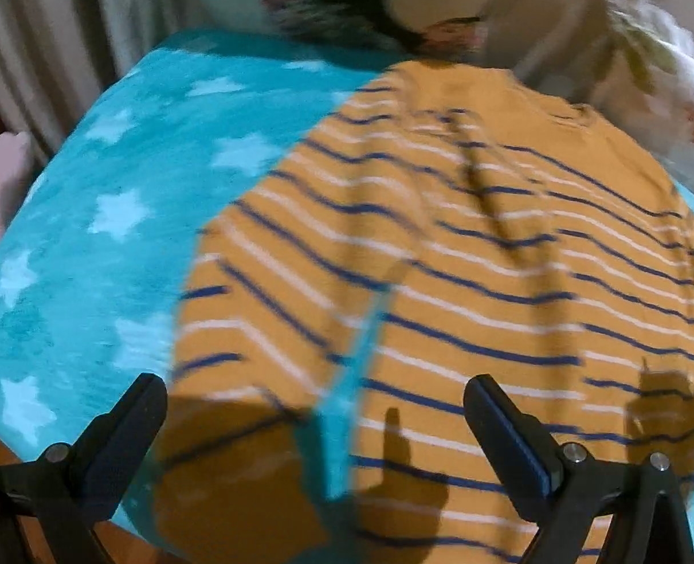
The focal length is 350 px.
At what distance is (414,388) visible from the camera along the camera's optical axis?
18.6cm

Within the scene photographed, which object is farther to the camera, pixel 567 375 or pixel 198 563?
pixel 567 375

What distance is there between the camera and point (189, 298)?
0.177 meters

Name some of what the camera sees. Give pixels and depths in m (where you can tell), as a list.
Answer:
- sweater (493, 278): 0.222 m
- floor (38, 540)

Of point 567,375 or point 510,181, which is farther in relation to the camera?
point 510,181

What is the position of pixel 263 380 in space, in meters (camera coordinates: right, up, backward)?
(-0.044, -0.053, -0.181)

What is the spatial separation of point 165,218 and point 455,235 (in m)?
0.206

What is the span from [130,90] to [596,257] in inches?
18.59

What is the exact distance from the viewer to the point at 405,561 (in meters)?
0.137

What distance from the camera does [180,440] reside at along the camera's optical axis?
146mm

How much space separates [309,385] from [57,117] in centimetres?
84.9

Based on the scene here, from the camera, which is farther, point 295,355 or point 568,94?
point 568,94

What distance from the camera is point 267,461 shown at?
15.6 centimetres

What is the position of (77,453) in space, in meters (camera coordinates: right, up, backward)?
(-0.061, -0.041, -0.057)

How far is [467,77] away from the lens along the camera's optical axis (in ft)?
1.047

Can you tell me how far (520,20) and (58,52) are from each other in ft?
2.124

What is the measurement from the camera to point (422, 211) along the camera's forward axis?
234 mm

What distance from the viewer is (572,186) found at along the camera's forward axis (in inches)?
10.68
